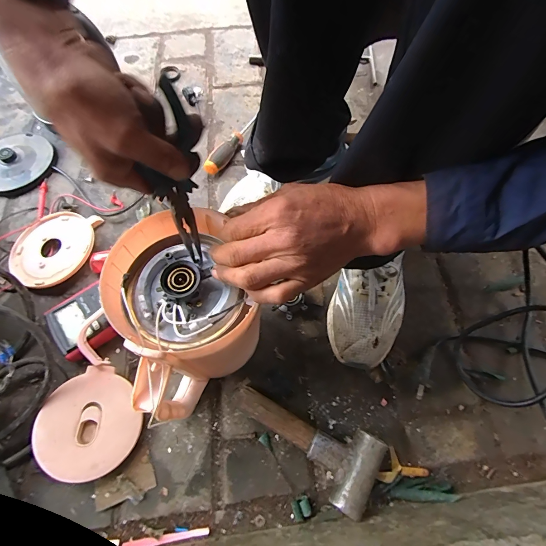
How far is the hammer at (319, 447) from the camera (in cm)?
39.9
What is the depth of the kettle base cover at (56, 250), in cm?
52.8
